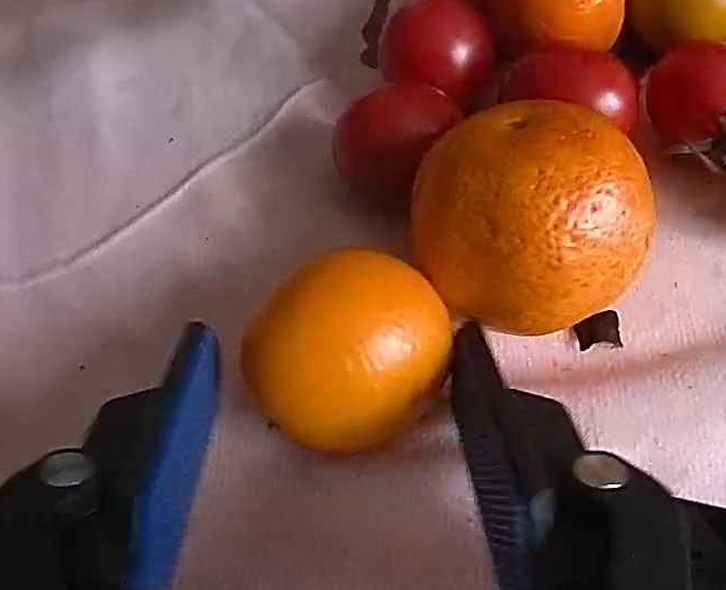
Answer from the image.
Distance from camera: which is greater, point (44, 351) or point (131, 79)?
point (131, 79)
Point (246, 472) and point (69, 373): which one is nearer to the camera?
point (246, 472)
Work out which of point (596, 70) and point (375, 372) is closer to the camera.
point (375, 372)
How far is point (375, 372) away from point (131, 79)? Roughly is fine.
about 157 mm
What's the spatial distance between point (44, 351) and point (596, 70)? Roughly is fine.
about 145 mm
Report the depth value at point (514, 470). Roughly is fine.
about 84 mm
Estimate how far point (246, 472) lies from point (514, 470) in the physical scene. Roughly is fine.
about 61 mm
